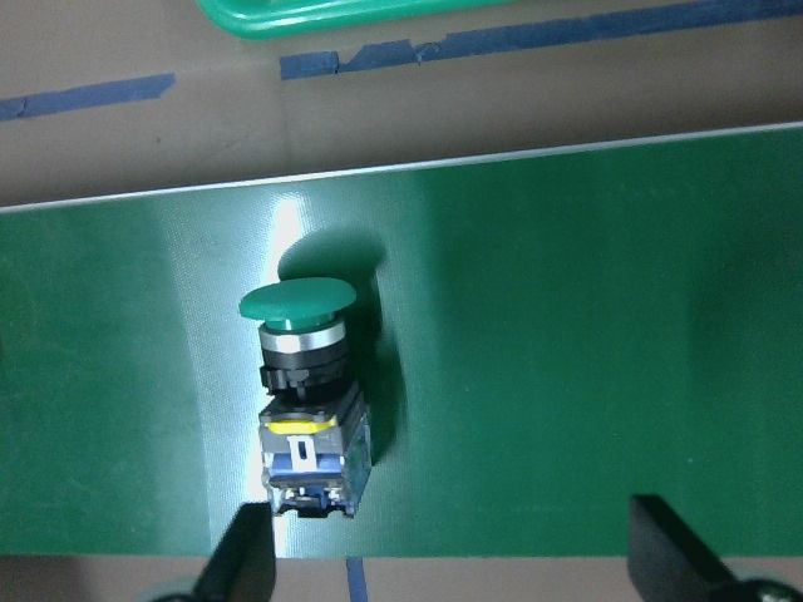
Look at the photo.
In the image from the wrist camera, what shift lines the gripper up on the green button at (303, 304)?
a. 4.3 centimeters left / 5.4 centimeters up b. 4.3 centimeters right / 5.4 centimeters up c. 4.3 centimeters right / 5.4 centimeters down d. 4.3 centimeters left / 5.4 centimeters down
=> a
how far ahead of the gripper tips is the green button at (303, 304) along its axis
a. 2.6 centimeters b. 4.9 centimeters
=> a
